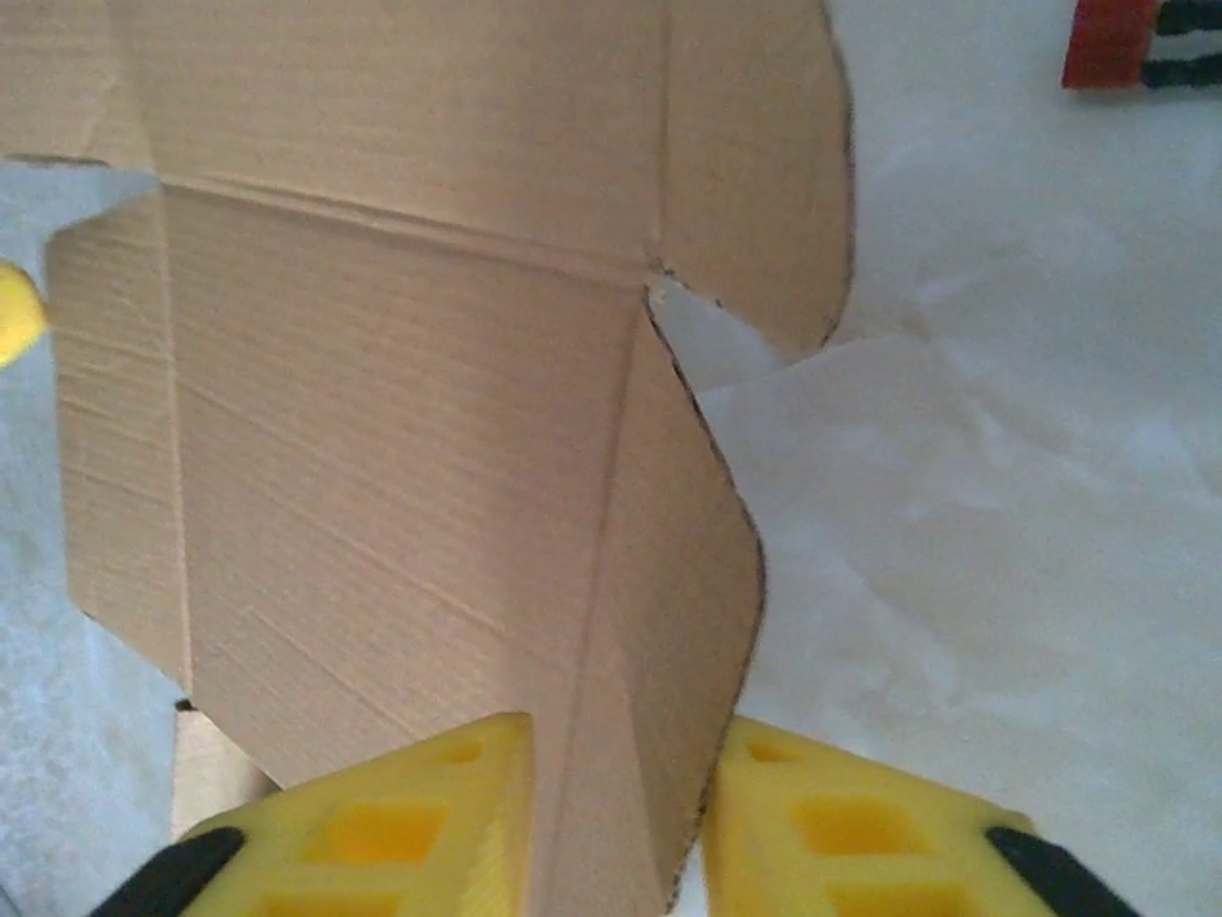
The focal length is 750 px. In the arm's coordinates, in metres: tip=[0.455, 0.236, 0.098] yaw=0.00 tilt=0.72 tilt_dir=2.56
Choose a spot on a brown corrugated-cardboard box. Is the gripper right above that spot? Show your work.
Brown corrugated-cardboard box: at (308, 373)
Going straight down, the gripper lands at: (844, 604)
Gap right in the picture ~ -0.093 m
Gap up in the picture ~ 0.049 m
Picture right, in the arm's axes = (cos(yaw), sin(yaw)) = (cos(0.00), sin(0.00)) = (1.000, 0.000)
Picture up, in the arm's axes = (-sin(yaw), cos(yaw)) = (0.000, 1.000)
Move = gap right * picture right + gap up * picture up = -0.093 * (1.000, 0.000) + 0.049 * (0.000, 1.000) = (-0.093, 0.049) m
New position = tip + move = (0.455, 0.236) + (-0.093, 0.049) = (0.362, 0.285) m
Distance to move = sqrt((-0.093)**2 + 0.049**2) = 0.105 m
Lined up (within 0.02 m)? 0.105 >= 0.02, so no
